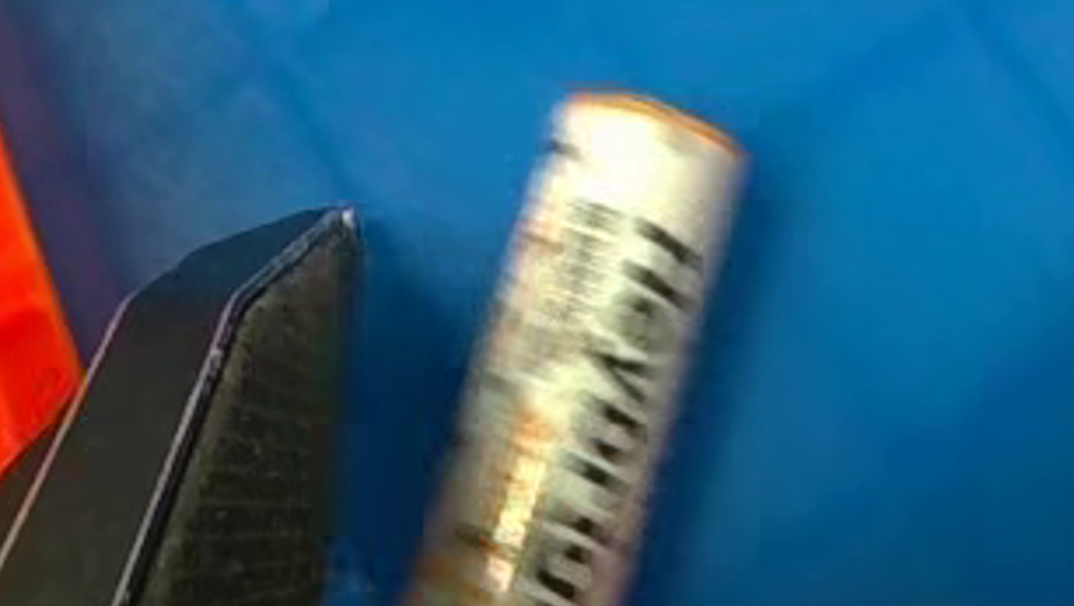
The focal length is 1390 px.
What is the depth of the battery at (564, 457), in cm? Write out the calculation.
Physical size ≈ 1.4 cm
Endpoints: (458, 428), (650, 482)
Size in pixels = √((650 - 458)² + (482 - 428)²) = 199 px
Distance from the camera = focal length · physical size / size in pixels = 1390 · 1.4 / 199 = 9.8 cm
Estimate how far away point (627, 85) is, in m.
0.115
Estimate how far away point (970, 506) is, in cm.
10.5
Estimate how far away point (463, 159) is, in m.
0.113
